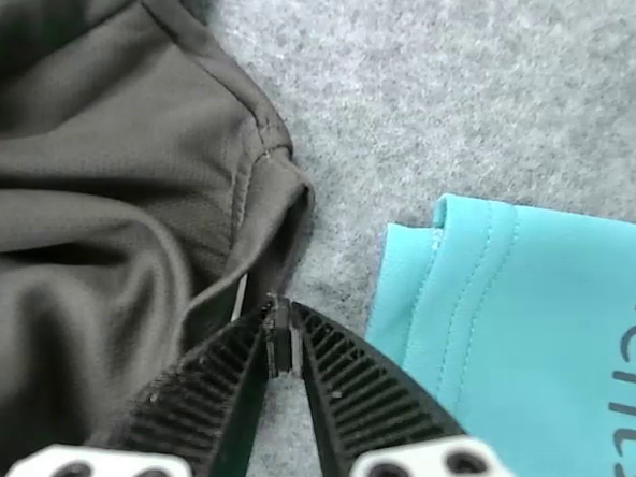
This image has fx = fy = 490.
What's the distance to the surface at column 486, row 410 from the camera position? -> approx. 5 inches
What's the distance to the surface at column 342, row 370 from the camera position? -> approx. 4 inches
From the camera, how far is the surface at column 591, row 287? -> approx. 5 inches
The surface at column 220, row 58 is how far from the camera? -> approx. 5 inches
How far does the surface at column 314, row 51 lie from the point of view of this shot? -> approx. 5 inches
